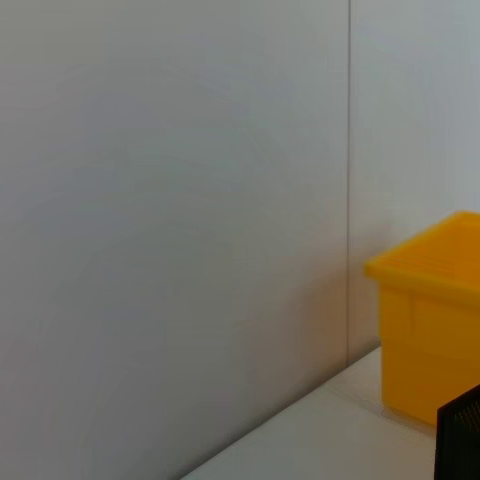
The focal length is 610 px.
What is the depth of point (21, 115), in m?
0.297
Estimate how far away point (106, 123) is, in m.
0.328
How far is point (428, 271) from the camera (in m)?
0.465
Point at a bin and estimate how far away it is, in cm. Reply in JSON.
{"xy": [432, 277], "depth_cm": 38.6}
